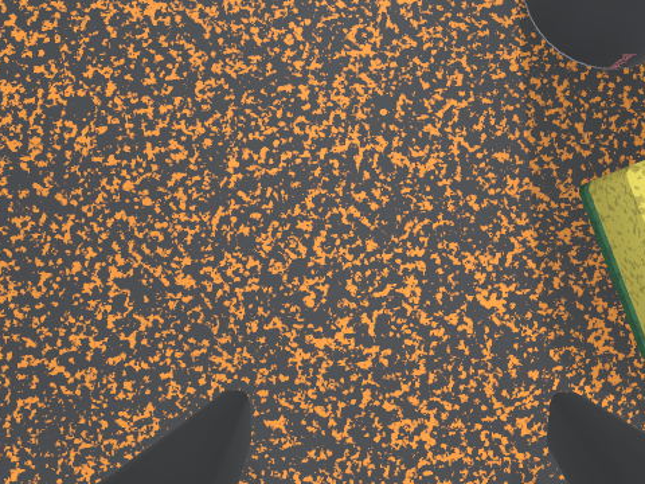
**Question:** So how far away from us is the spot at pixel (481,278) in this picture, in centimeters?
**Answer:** ~17.4 cm

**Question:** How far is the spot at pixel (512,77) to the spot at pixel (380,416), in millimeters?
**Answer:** ~109 mm

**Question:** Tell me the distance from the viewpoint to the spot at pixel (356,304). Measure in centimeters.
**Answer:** ~17.4 cm

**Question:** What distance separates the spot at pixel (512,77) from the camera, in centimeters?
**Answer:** ~17.8 cm

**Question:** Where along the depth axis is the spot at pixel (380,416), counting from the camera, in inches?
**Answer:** ~6.8 in

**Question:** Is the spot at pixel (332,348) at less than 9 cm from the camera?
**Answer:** nope

